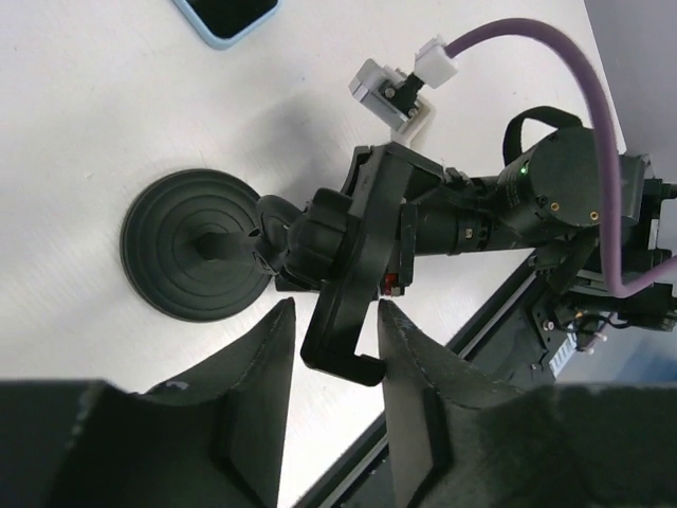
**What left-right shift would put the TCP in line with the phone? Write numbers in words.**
left eighty-seven millimetres

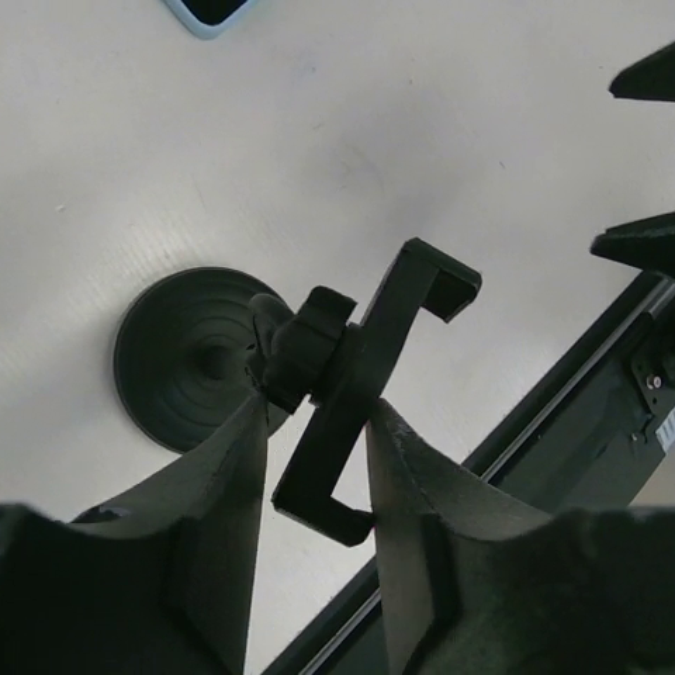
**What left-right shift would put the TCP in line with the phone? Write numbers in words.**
left sixty-one millimetres

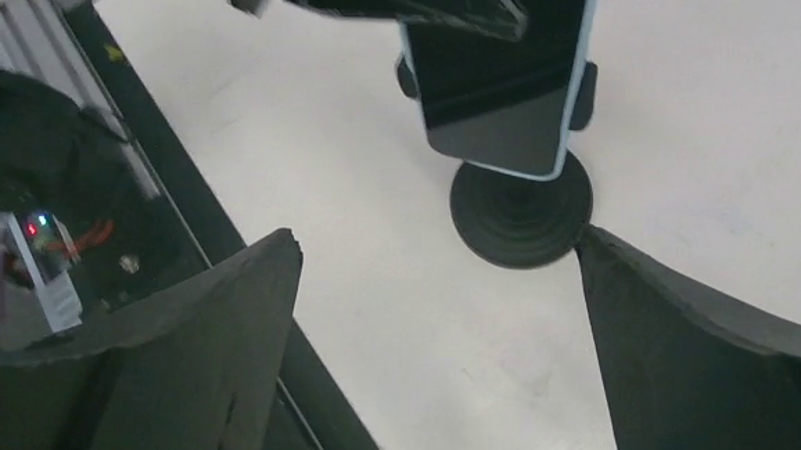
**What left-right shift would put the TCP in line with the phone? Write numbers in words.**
right twenty-five millimetres

